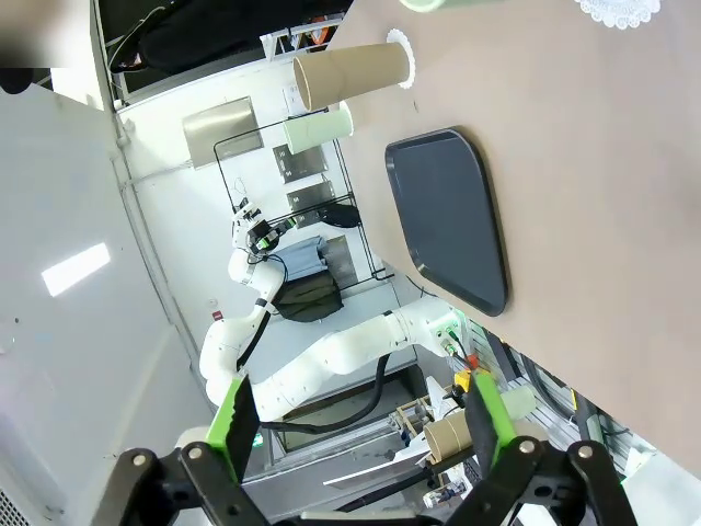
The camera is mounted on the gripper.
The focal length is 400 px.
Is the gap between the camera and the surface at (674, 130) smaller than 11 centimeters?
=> No.
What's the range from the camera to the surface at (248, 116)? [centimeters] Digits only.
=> 390.5
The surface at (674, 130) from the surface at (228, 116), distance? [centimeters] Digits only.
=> 428.6
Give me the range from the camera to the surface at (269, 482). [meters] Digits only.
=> 3.577
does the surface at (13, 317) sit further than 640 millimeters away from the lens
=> Yes.
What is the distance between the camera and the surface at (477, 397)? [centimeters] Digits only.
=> 12.5
